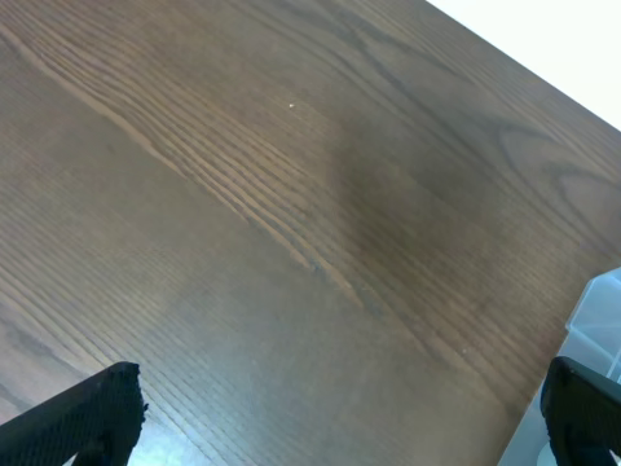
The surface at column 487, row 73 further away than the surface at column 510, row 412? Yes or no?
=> yes
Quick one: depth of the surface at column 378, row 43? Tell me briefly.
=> Roughly 483 mm.
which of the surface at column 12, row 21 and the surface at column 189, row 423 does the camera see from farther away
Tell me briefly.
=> I'd go with the surface at column 12, row 21.
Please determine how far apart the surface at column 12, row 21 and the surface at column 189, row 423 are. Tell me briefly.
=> Approximately 444 mm.
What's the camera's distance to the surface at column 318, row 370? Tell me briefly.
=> Approximately 378 mm.
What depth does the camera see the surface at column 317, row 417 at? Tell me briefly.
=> Looks like 367 mm.
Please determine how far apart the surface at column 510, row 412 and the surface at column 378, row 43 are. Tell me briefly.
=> My estimate is 416 mm.
